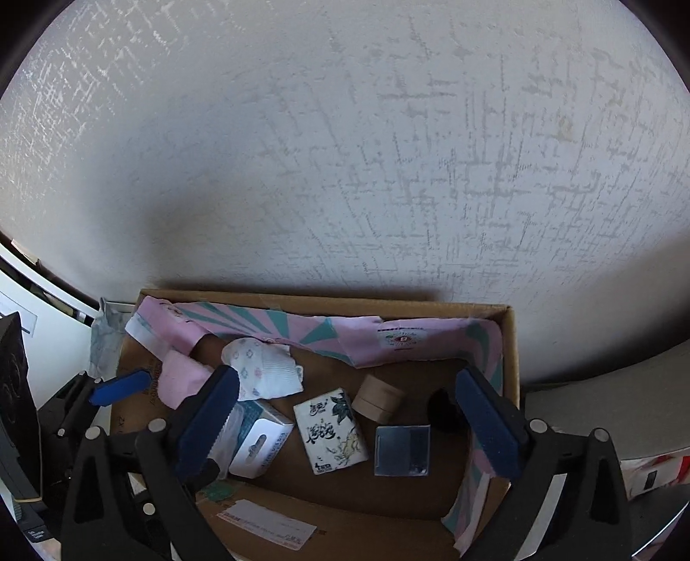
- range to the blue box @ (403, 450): 15.5 centimeters
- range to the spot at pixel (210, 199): 10.5 centimeters
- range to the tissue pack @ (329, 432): 18.8 centimeters
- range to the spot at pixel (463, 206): 8.9 centimeters
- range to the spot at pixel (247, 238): 13.1 centimeters
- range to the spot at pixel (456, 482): 15.4 centimeters
